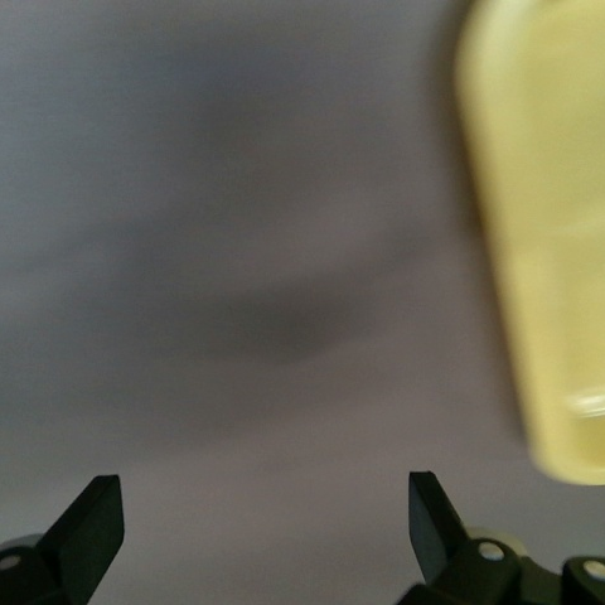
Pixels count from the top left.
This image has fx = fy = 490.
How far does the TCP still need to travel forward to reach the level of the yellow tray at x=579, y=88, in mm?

33 mm.

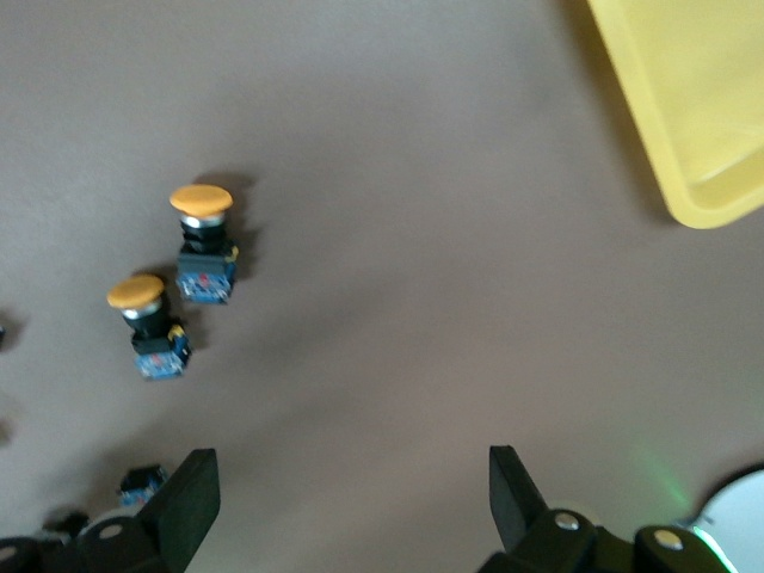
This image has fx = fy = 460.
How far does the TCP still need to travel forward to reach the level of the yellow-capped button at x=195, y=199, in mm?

151 mm.

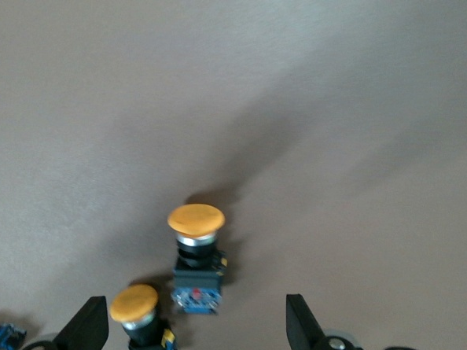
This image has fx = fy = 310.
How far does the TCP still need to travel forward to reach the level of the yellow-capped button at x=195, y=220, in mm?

52 mm.

